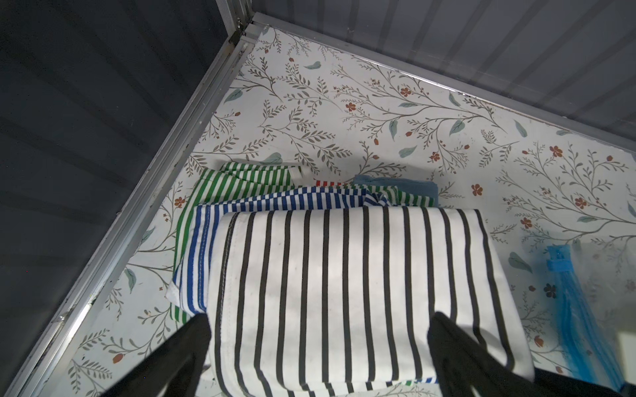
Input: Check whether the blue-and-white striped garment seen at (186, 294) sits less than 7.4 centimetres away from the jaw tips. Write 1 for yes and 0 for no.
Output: 0
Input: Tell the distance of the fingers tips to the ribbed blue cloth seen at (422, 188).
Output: 22.0 centimetres from the fingertips.
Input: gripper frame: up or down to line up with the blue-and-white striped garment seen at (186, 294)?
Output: The gripper should go down.
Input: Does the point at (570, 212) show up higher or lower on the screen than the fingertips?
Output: In the photo, the point at (570, 212) appears higher than the fingertips.
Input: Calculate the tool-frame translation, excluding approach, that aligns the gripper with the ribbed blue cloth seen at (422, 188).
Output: It's 12.5 centimetres to the right and 2.1 centimetres down in the gripper's frame.
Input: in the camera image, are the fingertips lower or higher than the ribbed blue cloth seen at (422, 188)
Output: The fingertips are lower in the camera image.
